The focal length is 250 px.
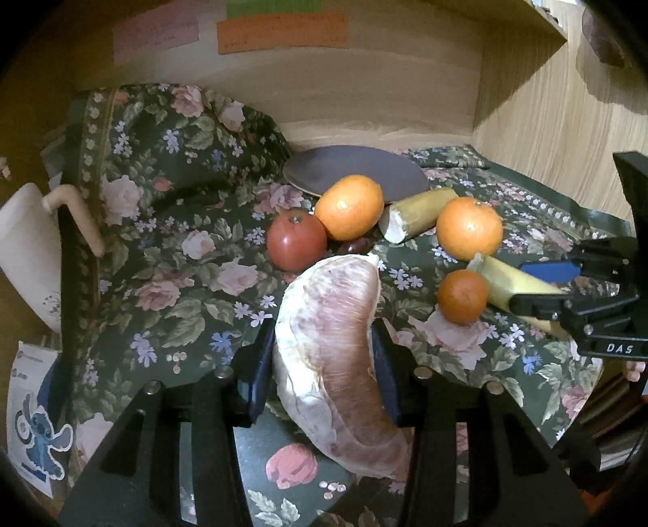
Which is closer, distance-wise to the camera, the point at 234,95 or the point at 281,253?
the point at 281,253

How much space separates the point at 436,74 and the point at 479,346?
0.48m

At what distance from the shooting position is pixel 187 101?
0.694ft

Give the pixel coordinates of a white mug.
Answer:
[28,251]

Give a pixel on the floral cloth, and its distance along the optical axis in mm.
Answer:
(174, 251), 215 mm

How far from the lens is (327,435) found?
0.254ft

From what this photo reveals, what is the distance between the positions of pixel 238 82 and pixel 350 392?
40.8 centimetres

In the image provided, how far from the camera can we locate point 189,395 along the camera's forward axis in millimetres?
67

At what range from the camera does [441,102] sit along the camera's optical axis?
39.1 cm

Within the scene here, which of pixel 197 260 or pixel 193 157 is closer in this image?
pixel 197 260

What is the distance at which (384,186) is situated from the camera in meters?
0.31

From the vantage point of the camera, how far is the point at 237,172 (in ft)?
0.96

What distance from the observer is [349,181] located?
196 millimetres

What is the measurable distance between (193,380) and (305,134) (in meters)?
0.39

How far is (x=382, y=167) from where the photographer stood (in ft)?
1.14

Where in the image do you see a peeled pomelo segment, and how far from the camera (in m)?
(332, 348), 0.097 m

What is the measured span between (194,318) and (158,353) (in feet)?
0.12

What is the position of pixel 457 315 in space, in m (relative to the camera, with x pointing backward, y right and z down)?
(-0.143, 0.087, 0.035)

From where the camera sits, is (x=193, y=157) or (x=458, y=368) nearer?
(x=458, y=368)

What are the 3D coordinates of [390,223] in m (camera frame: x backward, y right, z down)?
(-0.227, 0.063, -0.036)

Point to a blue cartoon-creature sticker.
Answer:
(39, 429)
